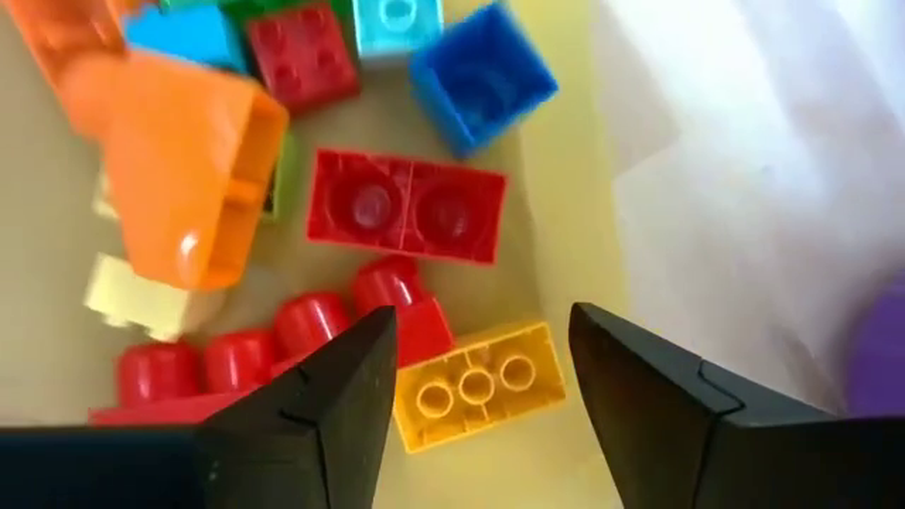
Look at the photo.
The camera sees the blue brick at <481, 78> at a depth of 16.3 cm.
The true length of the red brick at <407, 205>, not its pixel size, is 6.2 cm.
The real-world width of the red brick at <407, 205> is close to 3.1 cm.
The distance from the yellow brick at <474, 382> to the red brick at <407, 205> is 6.9 cm.
